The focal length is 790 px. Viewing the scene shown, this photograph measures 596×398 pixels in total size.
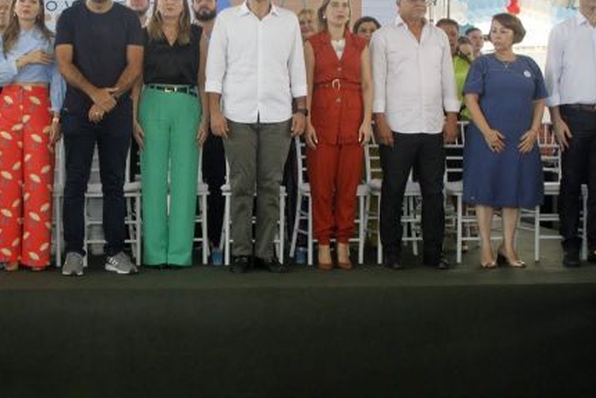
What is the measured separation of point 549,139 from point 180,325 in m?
5.57

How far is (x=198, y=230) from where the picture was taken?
13.5 ft

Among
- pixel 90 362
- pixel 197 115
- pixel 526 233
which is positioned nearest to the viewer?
pixel 90 362

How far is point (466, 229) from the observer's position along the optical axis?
4609 mm

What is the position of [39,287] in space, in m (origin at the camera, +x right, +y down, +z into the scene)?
(-0.95, 0.33, 2.87)

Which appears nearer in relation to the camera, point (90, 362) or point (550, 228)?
point (90, 362)

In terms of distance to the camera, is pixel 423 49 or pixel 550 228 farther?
pixel 550 228

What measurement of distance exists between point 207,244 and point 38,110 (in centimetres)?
99

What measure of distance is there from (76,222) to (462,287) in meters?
1.56

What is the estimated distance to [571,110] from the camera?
151 inches

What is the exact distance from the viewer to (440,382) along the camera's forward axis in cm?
314

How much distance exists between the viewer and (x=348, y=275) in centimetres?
333

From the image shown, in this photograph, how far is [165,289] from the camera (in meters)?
2.92

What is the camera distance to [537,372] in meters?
3.24

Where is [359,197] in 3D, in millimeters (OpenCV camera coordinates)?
(299, -10, 3994)

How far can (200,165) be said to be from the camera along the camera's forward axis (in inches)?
143

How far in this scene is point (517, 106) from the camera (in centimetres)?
369

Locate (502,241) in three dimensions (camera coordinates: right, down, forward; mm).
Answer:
(991, 205, 4065)

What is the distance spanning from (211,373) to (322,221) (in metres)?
0.87

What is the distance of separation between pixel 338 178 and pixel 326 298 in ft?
2.27

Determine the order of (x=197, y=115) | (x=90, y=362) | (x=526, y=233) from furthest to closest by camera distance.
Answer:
(x=526, y=233) → (x=197, y=115) → (x=90, y=362)

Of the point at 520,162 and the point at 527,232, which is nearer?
the point at 520,162

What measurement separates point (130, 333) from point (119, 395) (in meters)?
0.24
